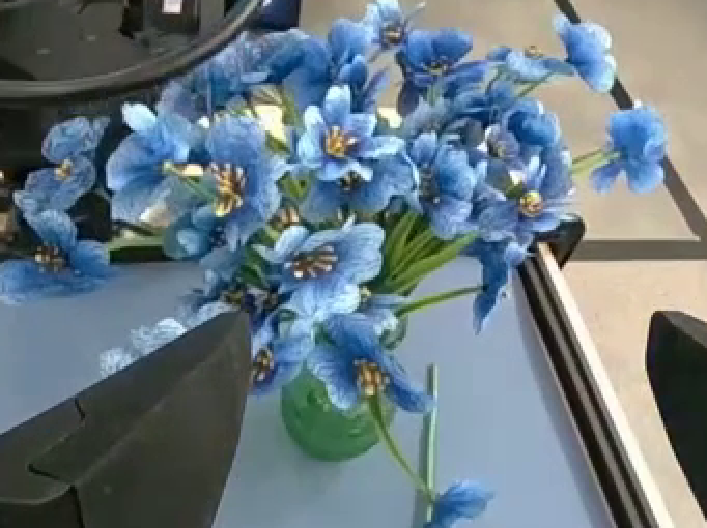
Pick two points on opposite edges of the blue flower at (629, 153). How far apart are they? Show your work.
Physical size ~ 3.4 cm
Edges: (629, 110), (629, 187)
Size in pixels = 187 - 110 = 77 px
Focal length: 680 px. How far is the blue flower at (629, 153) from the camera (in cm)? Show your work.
Distance from the camera = focal length * physical size / size in pixels = 680 * 3.4 / 77 = 30.0 cm
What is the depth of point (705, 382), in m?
0.090
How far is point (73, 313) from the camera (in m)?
0.478
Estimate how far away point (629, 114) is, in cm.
30.3
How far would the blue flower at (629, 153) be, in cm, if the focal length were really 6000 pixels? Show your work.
Distance from the camera = focal length * physical size / size in pixels = 6000 * 3.4 / 77 = 264.9 cm
